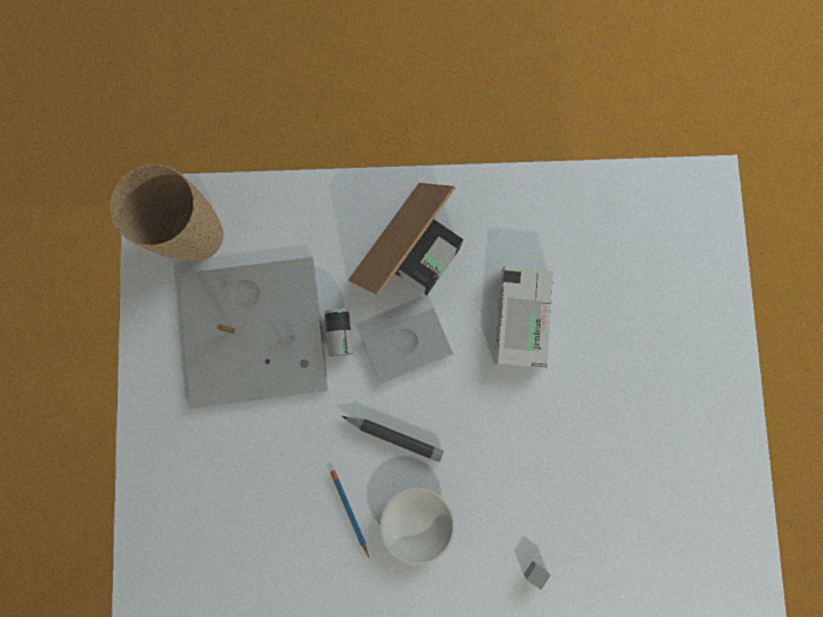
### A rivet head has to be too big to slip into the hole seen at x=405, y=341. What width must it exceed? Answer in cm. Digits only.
3.4

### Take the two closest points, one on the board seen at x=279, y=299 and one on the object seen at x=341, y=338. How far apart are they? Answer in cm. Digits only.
0.9

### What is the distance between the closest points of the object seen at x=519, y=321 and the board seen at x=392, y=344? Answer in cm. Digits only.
5.7

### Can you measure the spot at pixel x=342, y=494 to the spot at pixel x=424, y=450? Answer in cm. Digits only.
12.2

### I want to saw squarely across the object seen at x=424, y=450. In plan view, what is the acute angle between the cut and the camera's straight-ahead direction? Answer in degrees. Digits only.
22

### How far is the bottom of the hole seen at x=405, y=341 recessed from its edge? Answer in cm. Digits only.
0.5

